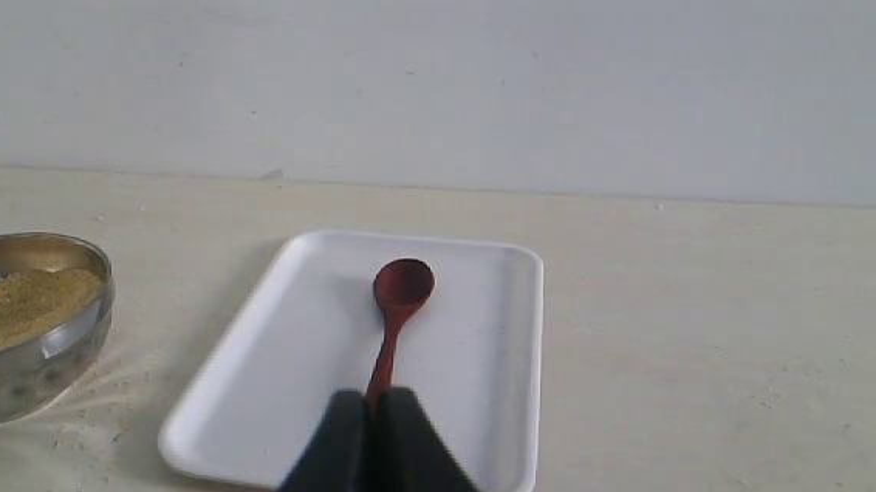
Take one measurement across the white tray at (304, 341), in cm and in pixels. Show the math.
Real size ~ 19.7 cm
Edge pixels: (215, 348), (539, 382)
Size in pixels = sqrt((539 - 215)**2 + (382 - 348)**2) = 326 px
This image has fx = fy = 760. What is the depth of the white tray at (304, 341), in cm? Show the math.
Distance from the camera = focal length * real size / size in pixels = 760 * 19.7 / 326 = 45.9 cm
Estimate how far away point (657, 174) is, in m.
0.661
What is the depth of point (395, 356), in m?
0.478
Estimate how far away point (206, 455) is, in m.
0.405
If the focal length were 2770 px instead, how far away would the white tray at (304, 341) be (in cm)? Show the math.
Distance from the camera = focal length * real size / size in pixels = 2770 * 19.7 / 326 = 167.4 cm
